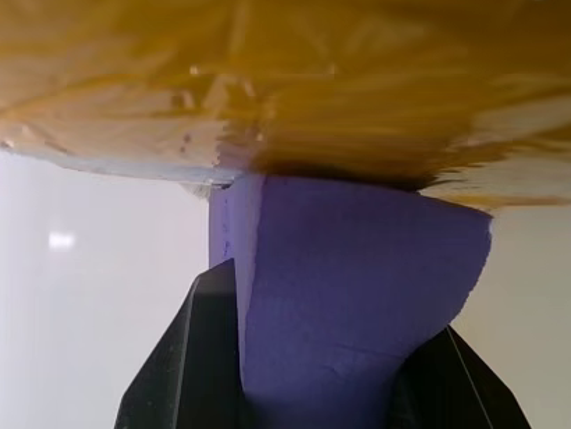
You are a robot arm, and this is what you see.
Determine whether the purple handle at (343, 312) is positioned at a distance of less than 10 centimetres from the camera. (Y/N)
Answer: Y
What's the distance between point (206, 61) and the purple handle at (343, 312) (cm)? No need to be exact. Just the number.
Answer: 3
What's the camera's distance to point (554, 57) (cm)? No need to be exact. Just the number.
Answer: 5
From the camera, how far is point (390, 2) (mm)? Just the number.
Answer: 39
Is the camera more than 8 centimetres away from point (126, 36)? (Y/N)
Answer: N
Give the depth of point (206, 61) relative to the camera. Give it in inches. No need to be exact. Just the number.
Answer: 2
